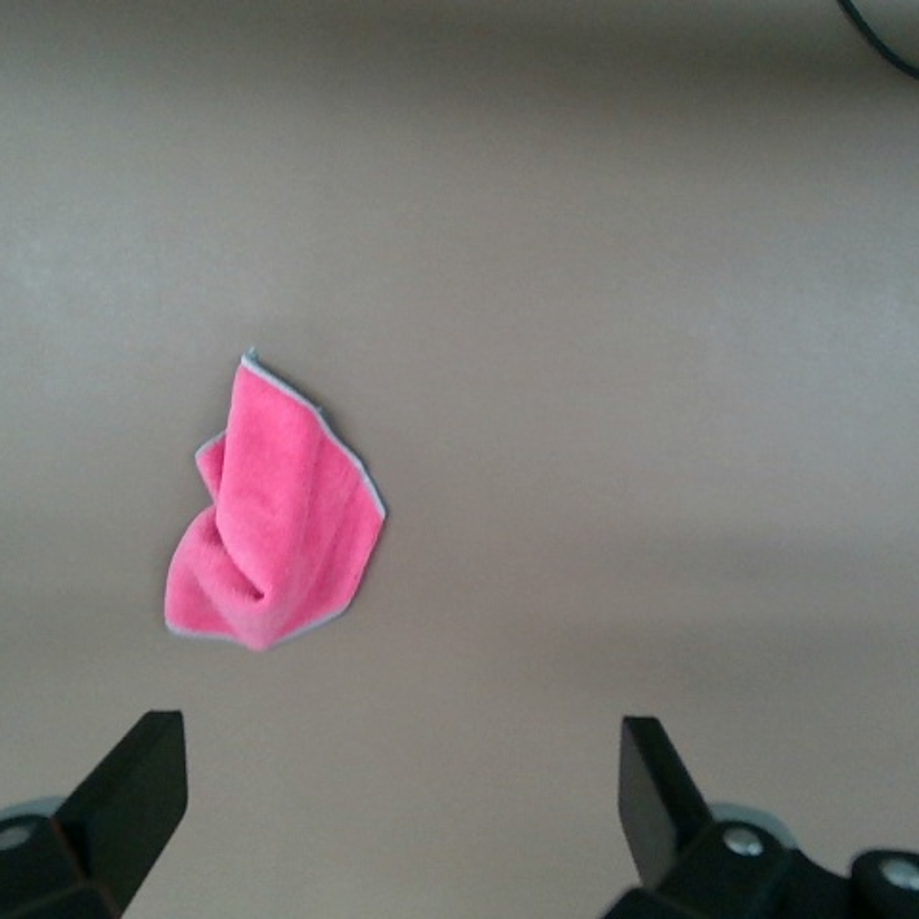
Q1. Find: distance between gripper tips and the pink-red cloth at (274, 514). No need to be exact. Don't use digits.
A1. Thirty-six centimetres.

